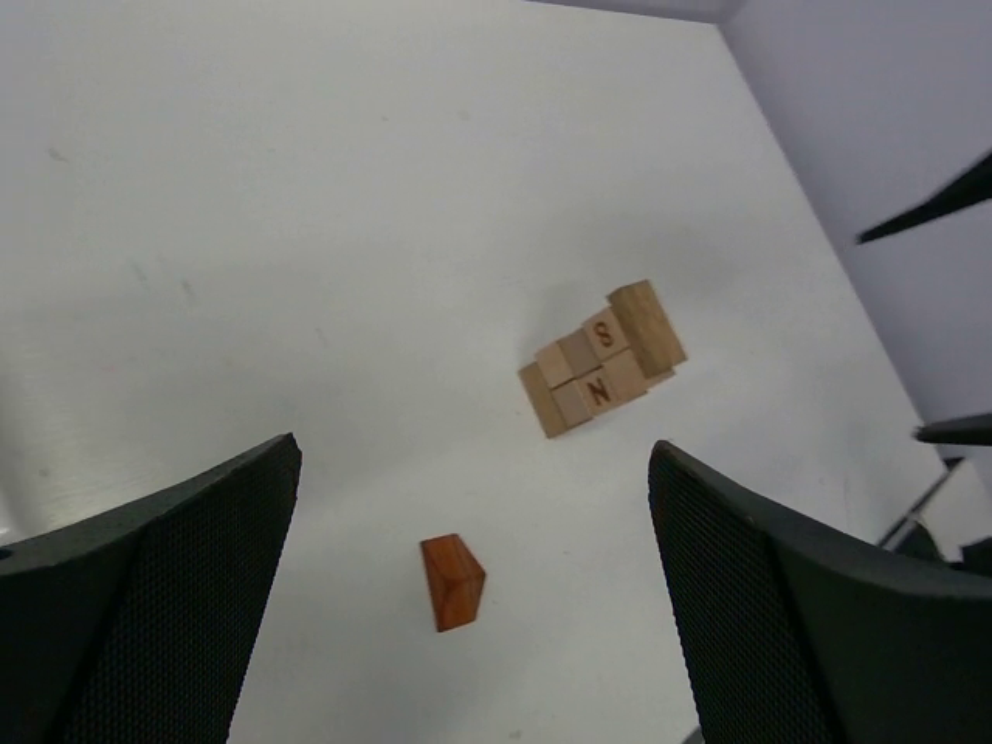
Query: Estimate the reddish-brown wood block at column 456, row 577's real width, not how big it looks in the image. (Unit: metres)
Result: In reality, the reddish-brown wood block at column 456, row 577 is 0.037m wide.
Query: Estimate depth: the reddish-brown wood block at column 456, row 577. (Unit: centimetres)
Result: From the lens, the reddish-brown wood block at column 456, row 577 is about 38.4cm away.
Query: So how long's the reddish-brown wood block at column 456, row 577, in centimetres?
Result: The length of the reddish-brown wood block at column 456, row 577 is about 5.8cm.
